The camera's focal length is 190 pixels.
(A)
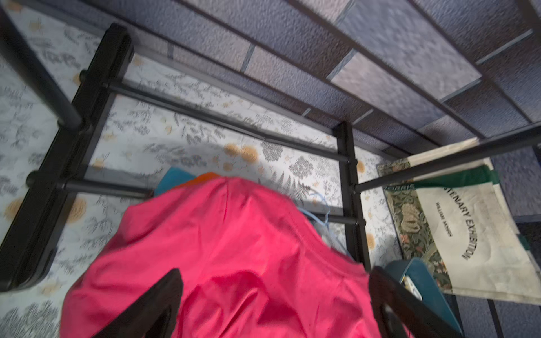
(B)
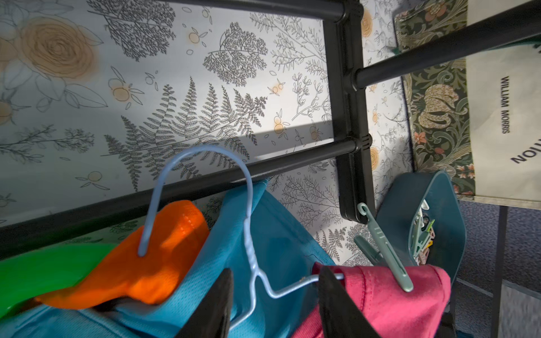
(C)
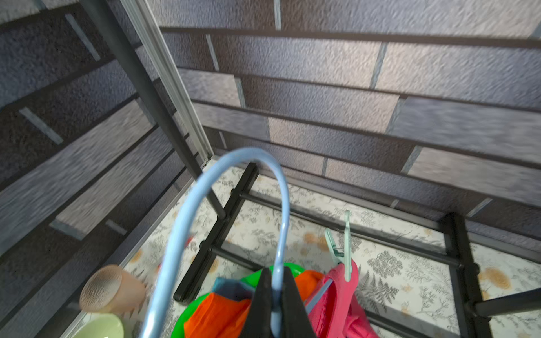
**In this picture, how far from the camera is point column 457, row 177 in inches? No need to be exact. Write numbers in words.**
sixteen inches

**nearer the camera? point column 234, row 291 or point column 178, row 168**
point column 234, row 291

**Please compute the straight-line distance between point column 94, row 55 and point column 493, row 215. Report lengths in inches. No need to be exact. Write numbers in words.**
thirty-six inches

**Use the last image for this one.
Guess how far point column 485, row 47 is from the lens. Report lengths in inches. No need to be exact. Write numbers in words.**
ten inches

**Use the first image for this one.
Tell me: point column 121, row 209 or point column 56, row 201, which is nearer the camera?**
point column 56, row 201

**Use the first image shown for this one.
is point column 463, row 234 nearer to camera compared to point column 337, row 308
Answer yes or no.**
no

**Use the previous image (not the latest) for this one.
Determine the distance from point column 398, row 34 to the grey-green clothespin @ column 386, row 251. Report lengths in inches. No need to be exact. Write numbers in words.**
fourteen inches

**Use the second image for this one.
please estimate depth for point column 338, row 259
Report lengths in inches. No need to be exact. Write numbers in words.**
twelve inches

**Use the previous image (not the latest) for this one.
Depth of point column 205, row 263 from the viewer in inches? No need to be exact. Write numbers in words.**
four inches

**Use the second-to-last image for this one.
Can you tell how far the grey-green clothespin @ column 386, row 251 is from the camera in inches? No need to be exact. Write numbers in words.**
seven inches

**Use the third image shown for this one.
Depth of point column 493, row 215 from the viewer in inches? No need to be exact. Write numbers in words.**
seventeen inches

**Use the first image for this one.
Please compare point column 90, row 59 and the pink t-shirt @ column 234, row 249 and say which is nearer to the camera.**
the pink t-shirt @ column 234, row 249

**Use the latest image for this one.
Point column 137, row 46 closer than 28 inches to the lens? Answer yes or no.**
yes

